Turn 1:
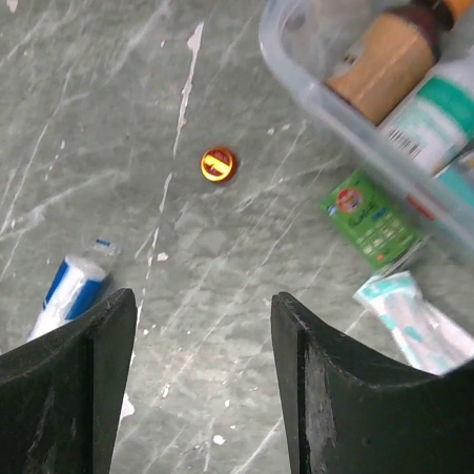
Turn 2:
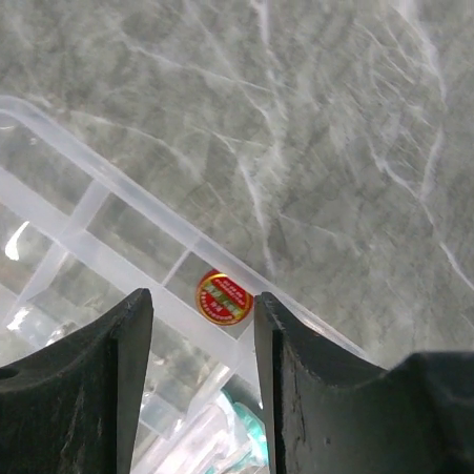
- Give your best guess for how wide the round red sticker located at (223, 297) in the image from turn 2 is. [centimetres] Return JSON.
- {"answer_cm": 2.7}
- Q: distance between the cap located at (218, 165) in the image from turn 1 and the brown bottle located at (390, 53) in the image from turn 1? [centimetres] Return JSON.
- {"answer_cm": 12.7}
